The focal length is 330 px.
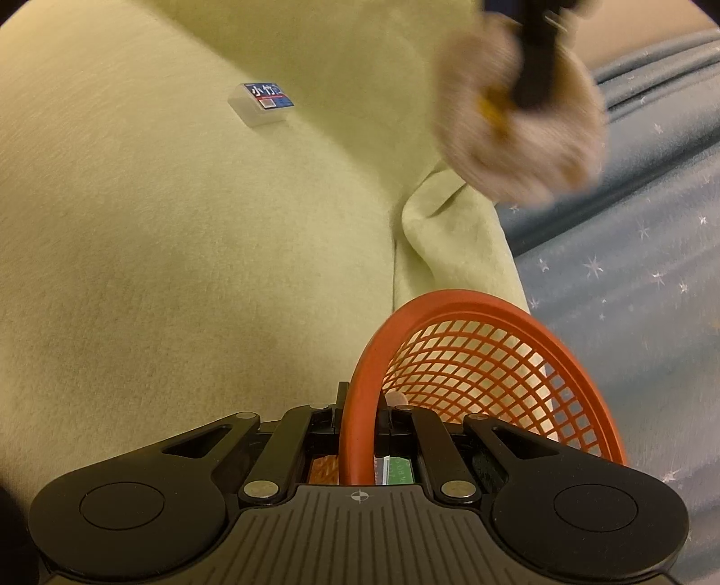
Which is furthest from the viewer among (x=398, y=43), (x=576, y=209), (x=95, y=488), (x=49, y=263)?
(x=576, y=209)

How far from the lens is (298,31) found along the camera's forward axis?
36.4 centimetres

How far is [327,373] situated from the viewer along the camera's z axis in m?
0.37

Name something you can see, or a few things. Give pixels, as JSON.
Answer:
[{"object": "blue star-print curtain", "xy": [630, 292]}, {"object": "blue label", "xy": [261, 101]}, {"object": "orange mesh basket", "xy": [473, 355]}]

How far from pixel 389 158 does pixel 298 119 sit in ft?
0.50

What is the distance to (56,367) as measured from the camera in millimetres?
165

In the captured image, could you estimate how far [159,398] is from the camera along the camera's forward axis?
217mm

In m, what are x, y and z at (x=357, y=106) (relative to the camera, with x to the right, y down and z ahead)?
(0.055, -0.309, 0.427)

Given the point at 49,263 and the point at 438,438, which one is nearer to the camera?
the point at 438,438

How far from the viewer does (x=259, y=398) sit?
0.29 m

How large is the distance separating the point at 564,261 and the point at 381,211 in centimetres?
34.2

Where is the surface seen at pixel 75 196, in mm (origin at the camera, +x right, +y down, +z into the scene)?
(-191, -95, 204)

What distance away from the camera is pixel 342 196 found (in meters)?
0.48

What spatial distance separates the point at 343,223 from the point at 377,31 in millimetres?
297

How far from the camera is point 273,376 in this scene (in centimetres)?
30.9

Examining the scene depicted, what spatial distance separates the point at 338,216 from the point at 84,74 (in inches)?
15.41

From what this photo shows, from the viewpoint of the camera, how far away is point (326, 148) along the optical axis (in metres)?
0.47

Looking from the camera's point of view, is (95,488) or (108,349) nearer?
(95,488)
